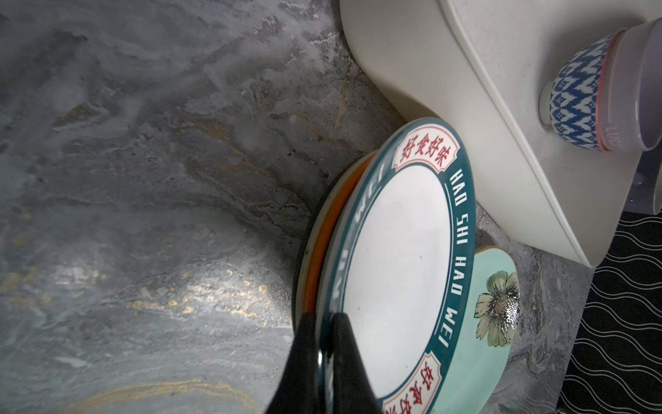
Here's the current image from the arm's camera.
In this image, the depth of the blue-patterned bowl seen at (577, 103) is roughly 0.239 meters.
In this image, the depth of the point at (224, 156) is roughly 0.128 meters.
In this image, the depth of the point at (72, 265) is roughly 0.104 meters.
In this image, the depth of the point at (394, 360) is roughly 0.166 meters.
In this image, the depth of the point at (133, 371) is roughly 0.121 meters.
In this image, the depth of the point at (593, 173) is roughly 0.279 meters.
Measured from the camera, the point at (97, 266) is 0.109 meters away.
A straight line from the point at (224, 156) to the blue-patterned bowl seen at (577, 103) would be 0.342 meters long.
